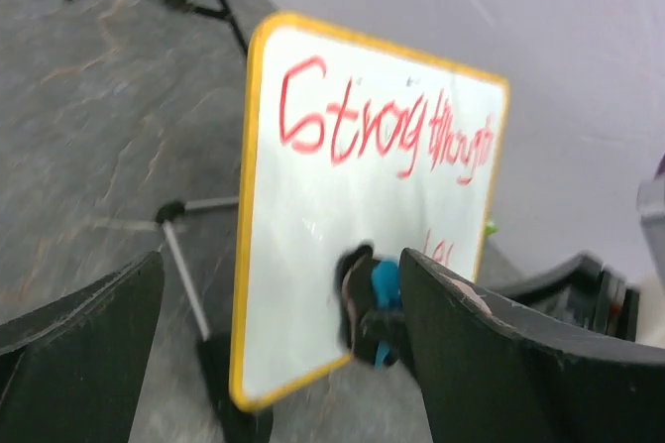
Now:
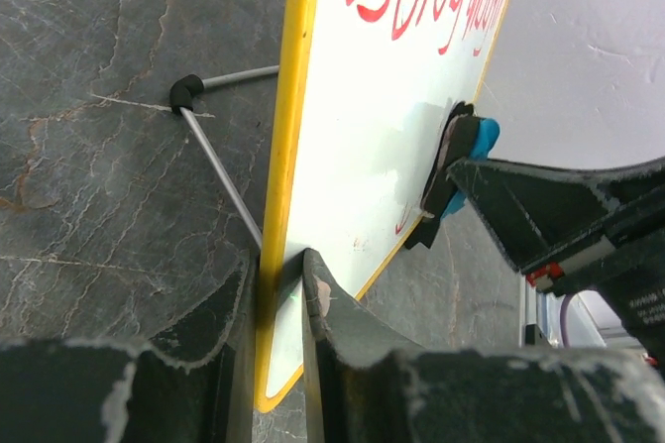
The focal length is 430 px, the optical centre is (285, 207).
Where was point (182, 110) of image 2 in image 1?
[164, 223]
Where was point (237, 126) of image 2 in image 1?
[208, 235]
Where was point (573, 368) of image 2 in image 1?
on the gripper
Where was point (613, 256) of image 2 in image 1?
hidden
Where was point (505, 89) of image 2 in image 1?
[510, 180]
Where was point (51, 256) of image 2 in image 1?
hidden
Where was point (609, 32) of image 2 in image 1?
[595, 120]
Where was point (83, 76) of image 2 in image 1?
[82, 209]
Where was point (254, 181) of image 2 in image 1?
[218, 279]
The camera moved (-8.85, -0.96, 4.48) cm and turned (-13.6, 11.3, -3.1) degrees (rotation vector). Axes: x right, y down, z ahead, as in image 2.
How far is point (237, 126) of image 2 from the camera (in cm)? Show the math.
Same point in image 1: (208, 235)
Lens distortion: small
Corrected for the turn = (208, 235) rotated by (13.6, -11.3, 3.1) degrees = (115, 123)
Shift in x = 115 − 237 = -122 px
Pixels from centre = 115 − 285 = -170 px
Depth = (focal length × move right − pixels from centre × move ahead) ÷ shift = (430 × (-8.85) − (-170) × 4.48) ÷ (-122) = (-3805.5 − (-761.6)) ÷ (-122) = -3043.9 ÷ (-122) = 24.9 cm
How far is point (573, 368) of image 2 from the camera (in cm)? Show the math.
Same point in image 1: it moves with the camera, so can't triangulate
Estimated depth ≈ 3.3 cm
